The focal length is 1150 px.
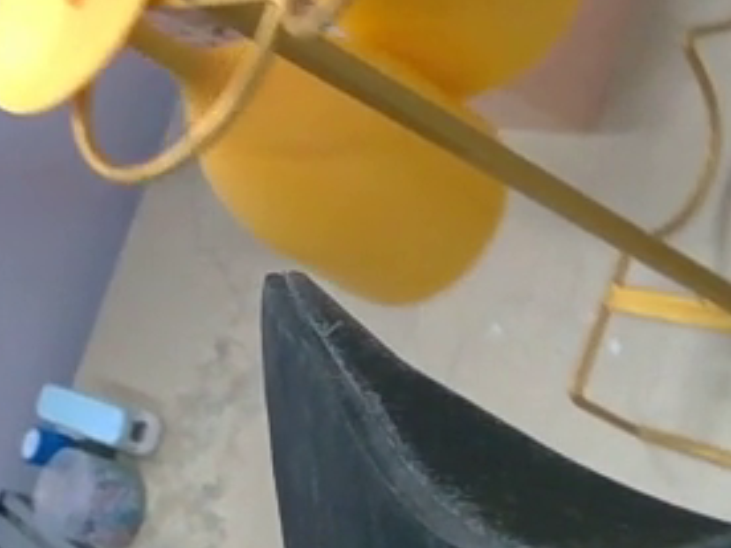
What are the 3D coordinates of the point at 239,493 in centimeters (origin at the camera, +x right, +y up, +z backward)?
(-8.1, -13.7, -73.2)

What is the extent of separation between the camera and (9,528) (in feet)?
3.00

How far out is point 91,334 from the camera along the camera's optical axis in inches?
36.61

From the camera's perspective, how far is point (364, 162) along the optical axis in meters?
0.36

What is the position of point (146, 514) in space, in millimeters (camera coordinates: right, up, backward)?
(-153, -166, -797)

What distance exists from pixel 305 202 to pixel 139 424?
483 millimetres

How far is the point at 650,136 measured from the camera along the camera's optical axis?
595 mm

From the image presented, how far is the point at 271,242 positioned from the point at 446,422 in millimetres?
280

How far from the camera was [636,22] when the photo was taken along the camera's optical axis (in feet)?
2.04

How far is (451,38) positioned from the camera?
38.7 centimetres

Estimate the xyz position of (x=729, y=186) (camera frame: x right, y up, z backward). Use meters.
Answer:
(0.158, 0.041, -0.556)

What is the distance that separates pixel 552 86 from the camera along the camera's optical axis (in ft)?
1.97

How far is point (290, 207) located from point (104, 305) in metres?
0.60

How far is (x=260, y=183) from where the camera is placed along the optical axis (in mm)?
356

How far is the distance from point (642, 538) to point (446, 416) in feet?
0.09

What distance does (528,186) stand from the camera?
359 millimetres
